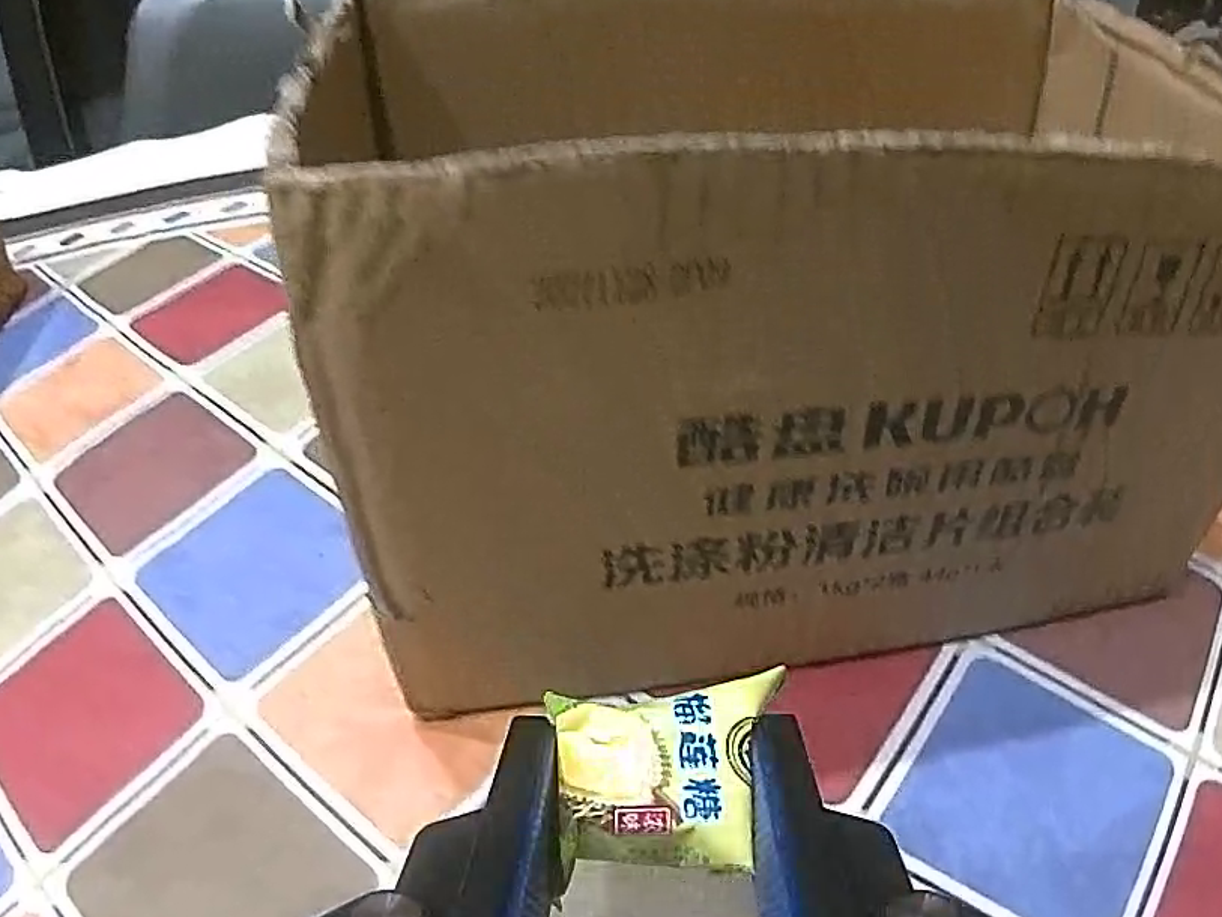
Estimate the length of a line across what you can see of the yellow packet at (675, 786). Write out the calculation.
Actual size ≈ 2.2 cm
Edges: (665, 696), (684, 866)
Size in the image = √((684 − 665)² + (866 − 696)²) = 171 px
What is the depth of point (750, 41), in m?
0.257
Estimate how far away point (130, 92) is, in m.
0.562
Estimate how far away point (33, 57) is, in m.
1.155
